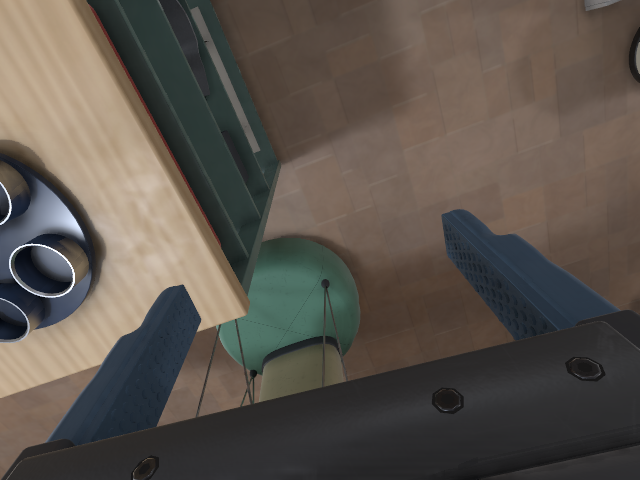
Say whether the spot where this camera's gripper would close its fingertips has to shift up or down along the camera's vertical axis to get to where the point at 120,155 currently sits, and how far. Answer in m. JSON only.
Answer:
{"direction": "up", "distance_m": 0.098}

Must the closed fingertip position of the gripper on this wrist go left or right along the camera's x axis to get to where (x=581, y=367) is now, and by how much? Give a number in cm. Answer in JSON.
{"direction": "right", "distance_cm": 4.1}

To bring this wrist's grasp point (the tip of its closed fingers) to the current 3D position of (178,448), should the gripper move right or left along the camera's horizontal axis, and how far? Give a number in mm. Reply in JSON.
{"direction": "left", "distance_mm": 22}

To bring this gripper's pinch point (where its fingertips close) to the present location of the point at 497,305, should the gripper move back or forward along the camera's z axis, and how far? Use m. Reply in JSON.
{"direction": "back", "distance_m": 0.045}

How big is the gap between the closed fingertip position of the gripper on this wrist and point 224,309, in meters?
0.319

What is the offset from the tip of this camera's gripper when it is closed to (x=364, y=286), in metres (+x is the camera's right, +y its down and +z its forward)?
(0.181, 0.175, 1.280)

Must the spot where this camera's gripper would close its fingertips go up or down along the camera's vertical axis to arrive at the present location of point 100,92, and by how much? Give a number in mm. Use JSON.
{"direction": "up", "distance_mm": 151}

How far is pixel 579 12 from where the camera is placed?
3.500ft

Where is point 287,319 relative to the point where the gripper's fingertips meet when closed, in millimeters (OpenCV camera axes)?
(-109, 259, 1065)

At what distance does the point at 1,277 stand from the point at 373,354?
1.405 metres

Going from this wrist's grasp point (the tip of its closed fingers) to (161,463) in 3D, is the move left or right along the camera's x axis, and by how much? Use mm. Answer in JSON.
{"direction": "left", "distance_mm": 24}

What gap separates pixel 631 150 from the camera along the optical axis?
1248 mm

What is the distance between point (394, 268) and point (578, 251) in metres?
0.731

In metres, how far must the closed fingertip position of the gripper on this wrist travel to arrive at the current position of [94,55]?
0.319

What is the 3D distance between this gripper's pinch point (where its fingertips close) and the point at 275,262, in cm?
102.1

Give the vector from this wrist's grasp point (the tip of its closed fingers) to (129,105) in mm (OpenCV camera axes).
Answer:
(-180, -141, 189)

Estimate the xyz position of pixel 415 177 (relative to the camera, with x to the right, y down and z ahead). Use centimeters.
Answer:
(33.7, -22.1, 125.5)

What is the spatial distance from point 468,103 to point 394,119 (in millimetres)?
244

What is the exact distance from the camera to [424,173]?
1.251 meters

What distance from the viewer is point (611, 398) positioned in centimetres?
4.8
